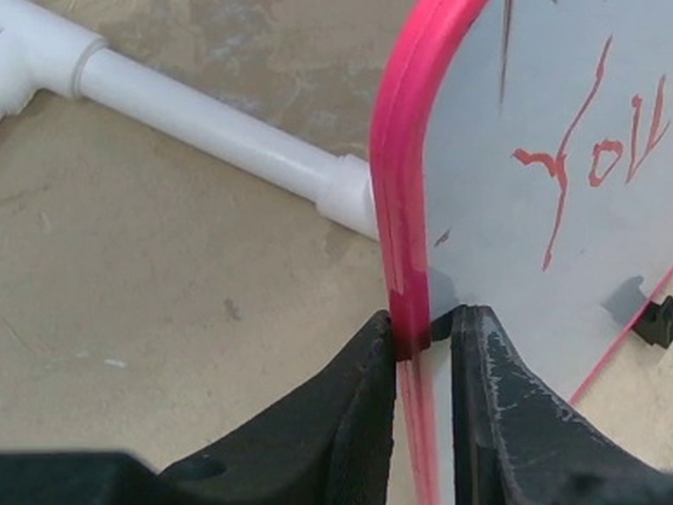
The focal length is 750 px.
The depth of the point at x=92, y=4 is 15.9 inches.
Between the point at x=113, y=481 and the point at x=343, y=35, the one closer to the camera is the point at x=113, y=481.
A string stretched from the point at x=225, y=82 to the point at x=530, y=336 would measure 10.0 inches.
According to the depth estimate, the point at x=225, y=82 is 15.8 inches from the camera.
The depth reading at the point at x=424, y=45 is 3.6 inches.
